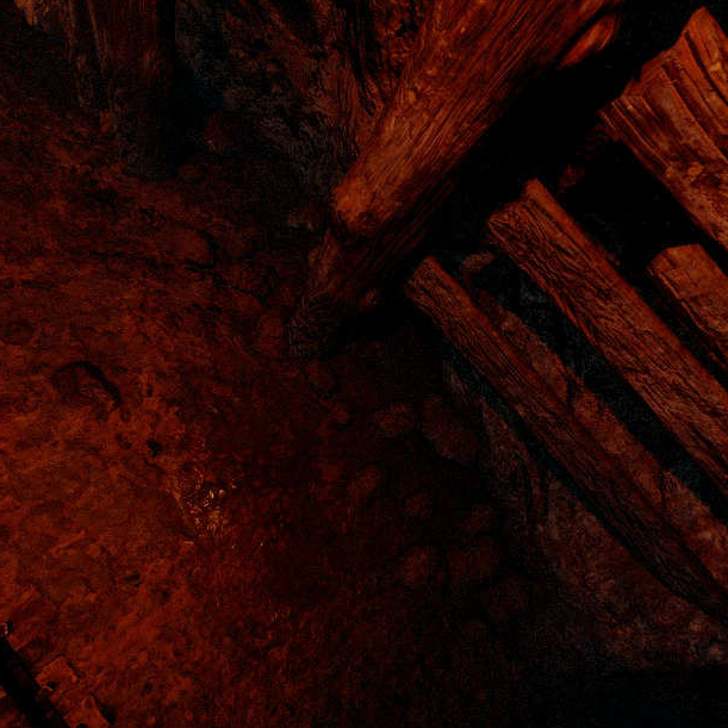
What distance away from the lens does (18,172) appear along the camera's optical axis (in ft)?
7.02

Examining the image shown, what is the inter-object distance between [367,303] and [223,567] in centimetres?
140

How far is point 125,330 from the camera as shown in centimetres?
201

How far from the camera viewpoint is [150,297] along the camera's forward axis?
2164 mm

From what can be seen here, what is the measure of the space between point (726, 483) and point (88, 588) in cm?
249

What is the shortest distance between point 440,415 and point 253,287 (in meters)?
1.47

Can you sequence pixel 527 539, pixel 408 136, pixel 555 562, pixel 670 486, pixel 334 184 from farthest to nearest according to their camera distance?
pixel 334 184
pixel 527 539
pixel 555 562
pixel 670 486
pixel 408 136

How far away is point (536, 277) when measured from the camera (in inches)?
56.3

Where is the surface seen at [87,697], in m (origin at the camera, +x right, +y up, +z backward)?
(-1.05, -1.27, -1.45)

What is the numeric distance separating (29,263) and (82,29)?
129 cm

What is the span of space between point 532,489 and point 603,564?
515mm

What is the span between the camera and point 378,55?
1.74 m

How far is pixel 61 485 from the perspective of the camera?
1.65m

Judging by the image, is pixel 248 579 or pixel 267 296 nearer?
pixel 248 579

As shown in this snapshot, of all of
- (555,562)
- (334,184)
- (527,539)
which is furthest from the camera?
(334,184)

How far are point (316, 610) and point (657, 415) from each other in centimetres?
178

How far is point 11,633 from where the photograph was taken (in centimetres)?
143

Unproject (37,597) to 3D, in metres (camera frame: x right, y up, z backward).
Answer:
(-1.28, -0.91, -1.49)

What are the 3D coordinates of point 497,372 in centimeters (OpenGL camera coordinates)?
(63, -4, -179)

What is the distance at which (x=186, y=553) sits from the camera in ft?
5.66

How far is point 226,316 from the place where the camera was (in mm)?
2334

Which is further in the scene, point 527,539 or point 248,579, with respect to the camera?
point 527,539
